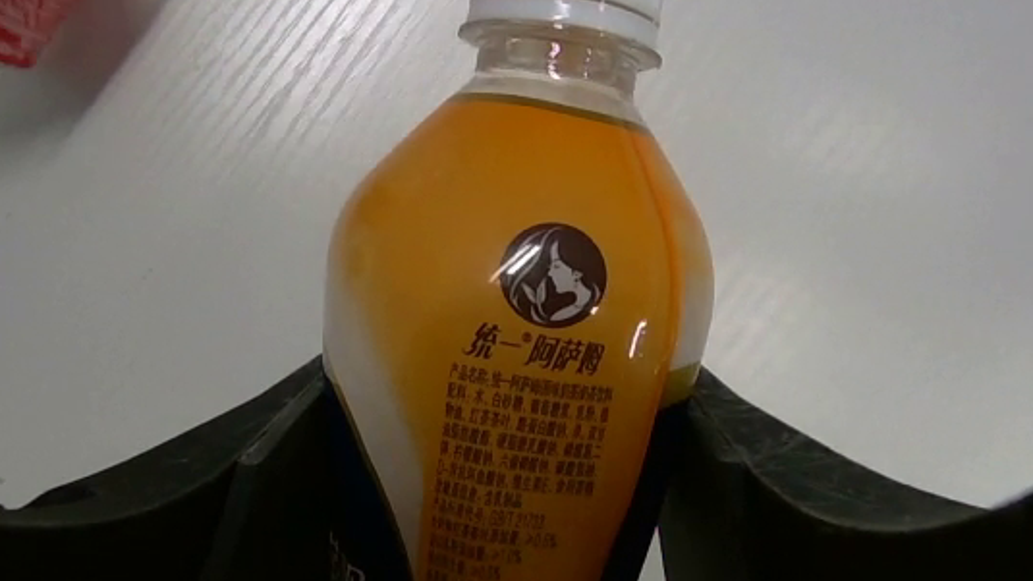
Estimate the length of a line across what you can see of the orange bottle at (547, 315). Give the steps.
Physical size ≈ 5.5 cm
Opposite edges: (327, 315), (709, 315)
Apparent size = 709 - 327 = 382 px
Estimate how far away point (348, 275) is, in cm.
10.6
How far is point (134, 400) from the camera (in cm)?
17.5
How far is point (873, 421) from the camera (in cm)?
20.2
